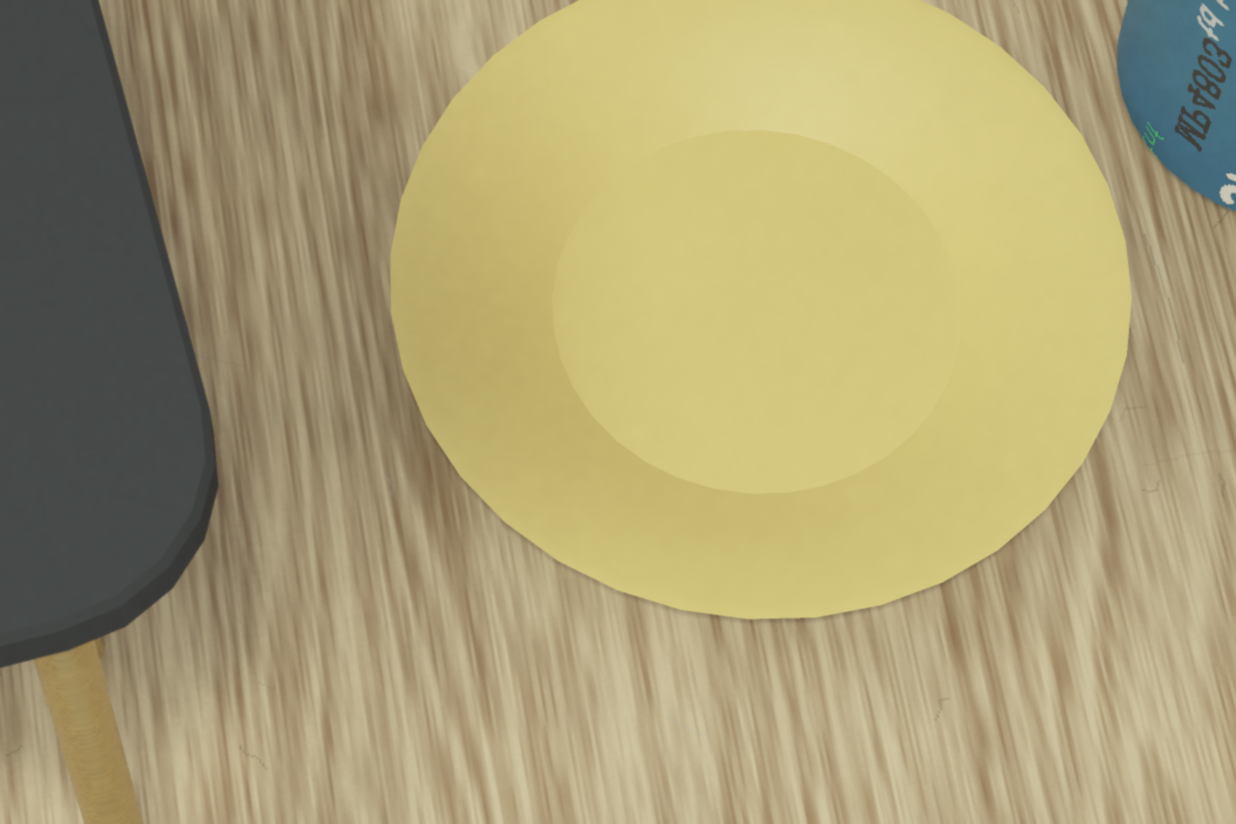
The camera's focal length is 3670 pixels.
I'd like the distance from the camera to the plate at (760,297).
About 78.2cm.
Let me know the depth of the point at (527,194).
About 78.5cm.
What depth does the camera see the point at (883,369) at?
About 77.6cm.
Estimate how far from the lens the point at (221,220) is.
About 79.2cm.
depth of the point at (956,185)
About 79.1cm.
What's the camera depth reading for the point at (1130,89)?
About 79.7cm.
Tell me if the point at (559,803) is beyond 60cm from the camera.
Yes.
